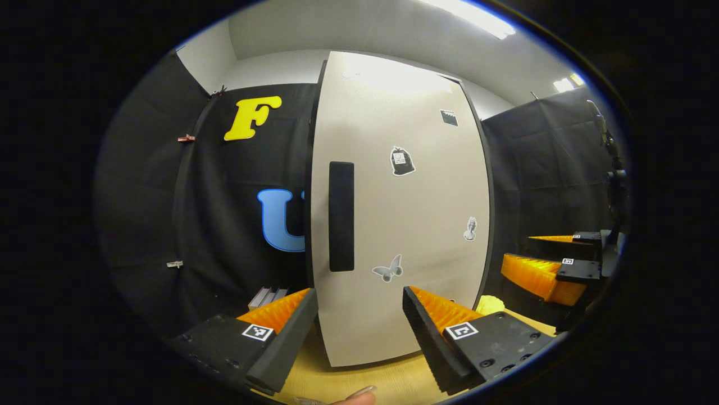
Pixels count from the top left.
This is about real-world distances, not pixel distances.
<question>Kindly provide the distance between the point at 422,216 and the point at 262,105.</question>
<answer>996 mm</answer>
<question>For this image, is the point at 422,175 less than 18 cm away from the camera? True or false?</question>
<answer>false</answer>
